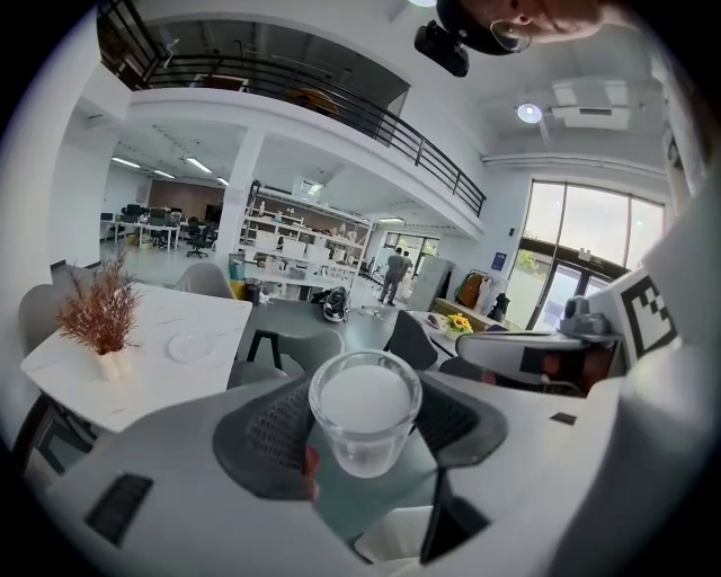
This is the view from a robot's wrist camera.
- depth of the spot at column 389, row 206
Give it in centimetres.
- 447.1 centimetres
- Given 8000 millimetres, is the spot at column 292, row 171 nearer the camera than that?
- Yes
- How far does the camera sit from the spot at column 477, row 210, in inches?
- 143.5 inches
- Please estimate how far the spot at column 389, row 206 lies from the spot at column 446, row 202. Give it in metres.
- 1.794 metres
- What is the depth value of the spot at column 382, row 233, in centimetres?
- 606.2 centimetres
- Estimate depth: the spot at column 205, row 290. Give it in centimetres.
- 86.2 centimetres
